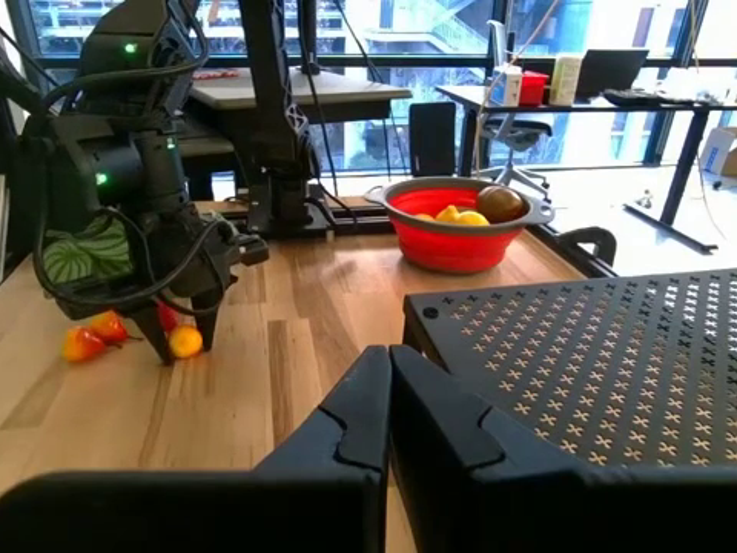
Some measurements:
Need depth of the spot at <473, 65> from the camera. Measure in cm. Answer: Around 366.4 centimetres.
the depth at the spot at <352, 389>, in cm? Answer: It's 8.1 centimetres away.
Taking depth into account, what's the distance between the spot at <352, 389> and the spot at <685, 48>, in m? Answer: Just about 4.748 metres.
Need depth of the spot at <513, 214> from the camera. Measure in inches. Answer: The spot at <513, 214> sits about 25.9 inches away.
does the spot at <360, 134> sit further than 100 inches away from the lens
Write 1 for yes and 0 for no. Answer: 1
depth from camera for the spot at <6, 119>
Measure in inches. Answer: The camera is 23.4 inches from the spot at <6, 119>.
